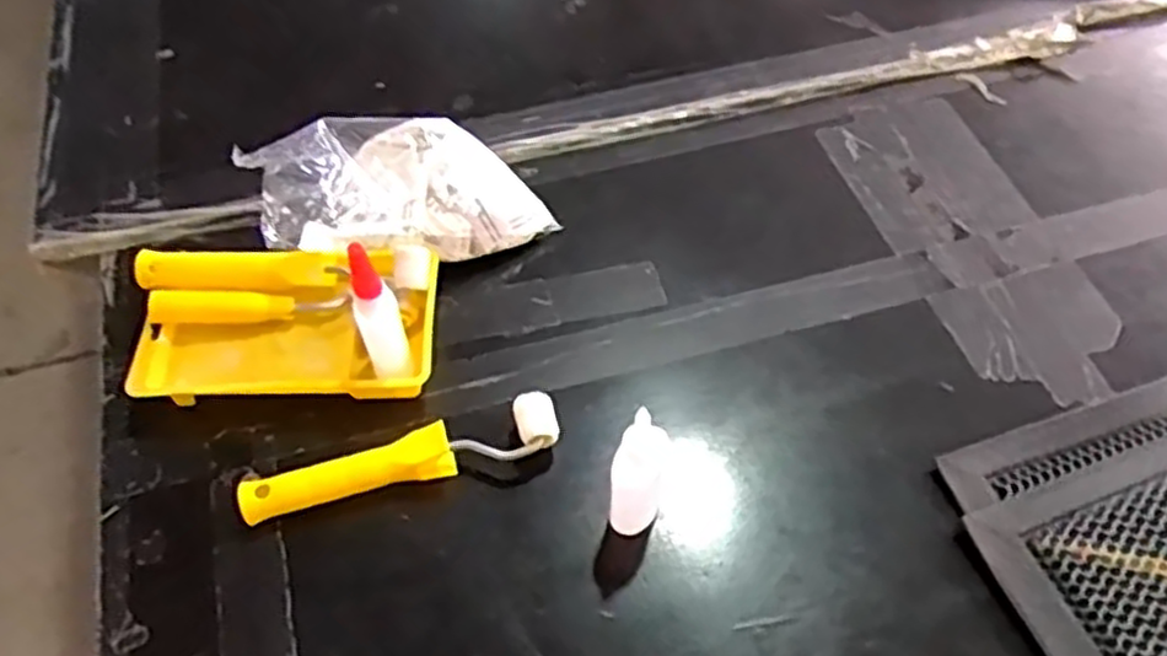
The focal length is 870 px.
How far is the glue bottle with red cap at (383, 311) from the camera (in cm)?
55.7
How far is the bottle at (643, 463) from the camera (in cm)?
50.4
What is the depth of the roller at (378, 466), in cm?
55.2
